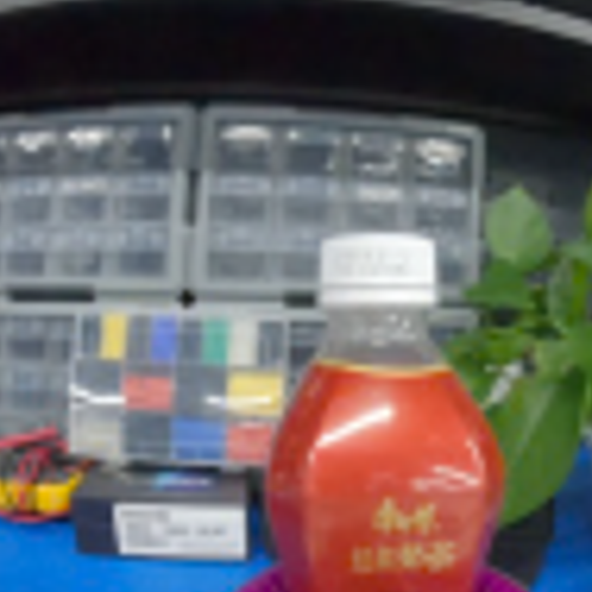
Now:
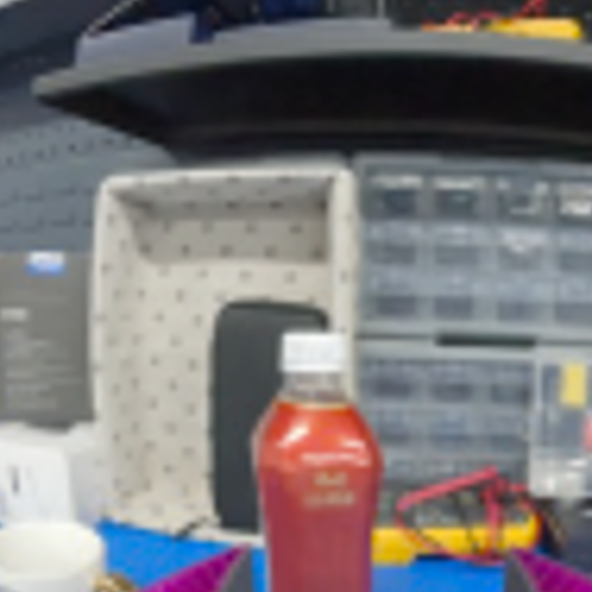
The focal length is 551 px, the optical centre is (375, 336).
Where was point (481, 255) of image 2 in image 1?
[49, 207]
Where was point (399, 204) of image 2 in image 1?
out of view
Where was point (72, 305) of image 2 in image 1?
out of view
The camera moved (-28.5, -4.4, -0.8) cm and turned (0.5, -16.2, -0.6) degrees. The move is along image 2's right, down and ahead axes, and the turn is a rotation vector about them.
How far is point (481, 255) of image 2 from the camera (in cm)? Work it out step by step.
Same point in image 1: (49, 207)
Lens distortion: too large to triangulate
Depth by eye ≈ 54.3 cm
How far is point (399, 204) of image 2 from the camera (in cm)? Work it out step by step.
Same point in image 1: out of view, so can't triangulate
Depth by eye ≈ 54.6 cm
